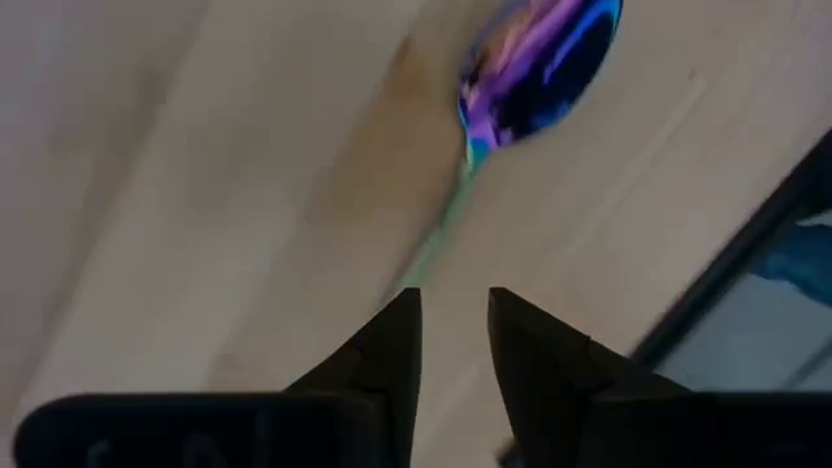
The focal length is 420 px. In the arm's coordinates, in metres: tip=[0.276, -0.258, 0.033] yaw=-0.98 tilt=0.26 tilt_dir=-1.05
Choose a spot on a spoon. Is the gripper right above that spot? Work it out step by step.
Spoon: at (520, 96)
Where the gripper would land: (419, 254)
Gap right in the image ≈ 0.026 m
Gap up in the image ≈ 0.051 m
Image right, in the arm's axes = (cos(yaw), sin(yaw)) = (cos(-0.98), sin(-0.98)) = (0.557, -0.830)
Image up, in the arm's axes = (-sin(yaw), cos(yaw)) = (0.830, 0.557)
Move = gap right × image right + gap up × image up = 0.026 × (0.557, -0.830) + 0.051 × (0.830, 0.557) = (0.057, 0.007) m
Target = tip + move = (0.276, -0.258) + (0.057, 0.007) = (0.333, -0.251) m
Distance to move = √(0.057² + 0.007²) = 0.057 m
Lined up (within 0.02 m)? 0.057 ≥ 0.02, so no
